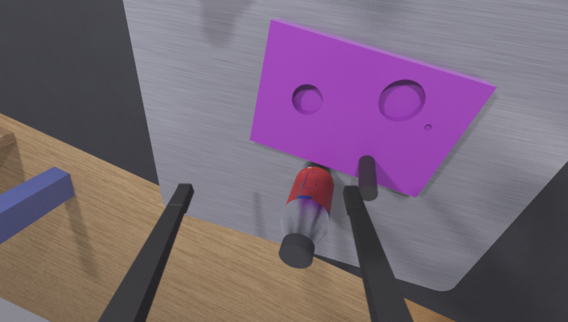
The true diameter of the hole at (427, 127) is 6 millimetres.
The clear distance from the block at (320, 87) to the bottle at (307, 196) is 9 millimetres.
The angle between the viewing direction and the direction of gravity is 35 degrees.
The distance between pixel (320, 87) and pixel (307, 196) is 105 millimetres.
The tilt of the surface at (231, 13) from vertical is 90 degrees.
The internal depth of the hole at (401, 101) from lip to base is 11 millimetres.
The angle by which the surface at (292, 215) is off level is 67 degrees.
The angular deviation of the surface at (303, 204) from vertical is 1 degree.
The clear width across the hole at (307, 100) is 31 millimetres.
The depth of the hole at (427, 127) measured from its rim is 4 millimetres.
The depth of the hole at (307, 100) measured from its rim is 12 millimetres.
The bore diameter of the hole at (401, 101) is 39 millimetres.
